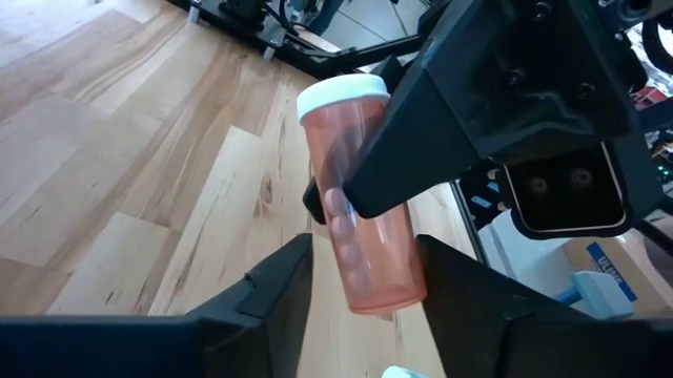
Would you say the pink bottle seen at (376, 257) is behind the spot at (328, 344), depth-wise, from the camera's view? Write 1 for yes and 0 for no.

0

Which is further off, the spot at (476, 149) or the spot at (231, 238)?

spot at (231, 238)

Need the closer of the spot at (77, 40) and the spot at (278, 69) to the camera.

spot at (77, 40)

